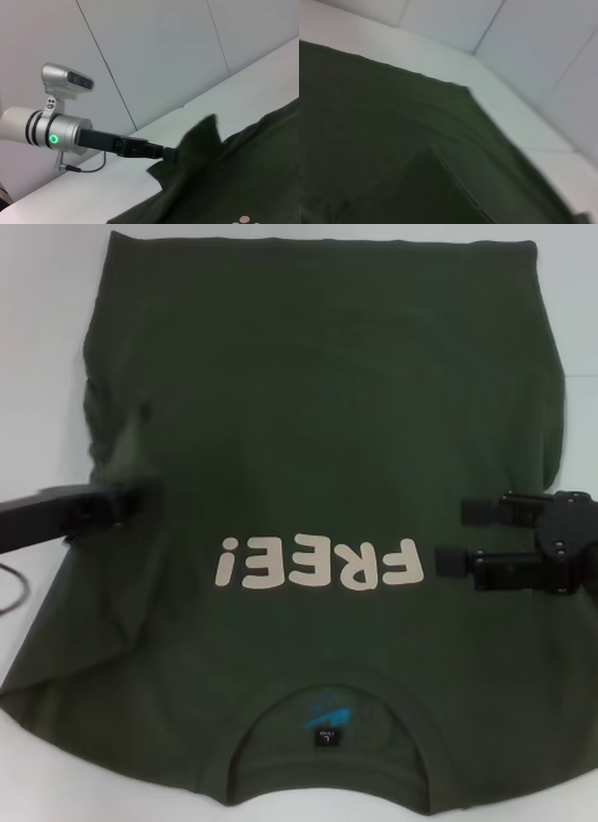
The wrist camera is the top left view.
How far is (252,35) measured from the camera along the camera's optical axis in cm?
100.6

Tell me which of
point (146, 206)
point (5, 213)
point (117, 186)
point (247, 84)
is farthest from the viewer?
point (247, 84)

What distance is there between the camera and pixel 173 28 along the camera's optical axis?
0.891m

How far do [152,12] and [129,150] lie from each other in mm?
552

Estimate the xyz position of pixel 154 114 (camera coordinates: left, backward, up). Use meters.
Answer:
(-0.017, -0.921, -0.007)

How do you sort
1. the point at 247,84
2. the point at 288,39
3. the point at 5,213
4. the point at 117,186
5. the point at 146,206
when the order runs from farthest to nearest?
the point at 288,39, the point at 247,84, the point at 5,213, the point at 117,186, the point at 146,206

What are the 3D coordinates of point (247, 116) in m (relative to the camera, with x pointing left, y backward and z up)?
(-0.228, -0.679, -0.010)

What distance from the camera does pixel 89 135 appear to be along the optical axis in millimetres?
439

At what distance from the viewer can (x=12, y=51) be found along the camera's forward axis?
736 millimetres

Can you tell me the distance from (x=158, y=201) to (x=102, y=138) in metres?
0.163

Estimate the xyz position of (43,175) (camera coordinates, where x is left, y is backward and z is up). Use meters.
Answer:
(0.294, -0.818, -0.176)

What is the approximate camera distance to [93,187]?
26.60 inches

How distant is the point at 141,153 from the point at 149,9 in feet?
1.797

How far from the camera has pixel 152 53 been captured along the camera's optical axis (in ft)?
2.890

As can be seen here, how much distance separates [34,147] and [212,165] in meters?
0.500

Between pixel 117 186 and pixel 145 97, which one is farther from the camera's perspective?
pixel 145 97

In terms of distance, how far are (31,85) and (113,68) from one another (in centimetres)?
22.6

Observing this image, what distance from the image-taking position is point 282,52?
991 millimetres

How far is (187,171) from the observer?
0.514 m

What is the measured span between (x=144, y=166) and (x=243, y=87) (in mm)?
397

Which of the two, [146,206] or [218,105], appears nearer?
[146,206]

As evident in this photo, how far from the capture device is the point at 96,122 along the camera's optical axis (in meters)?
0.855

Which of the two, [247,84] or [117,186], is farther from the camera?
[247,84]
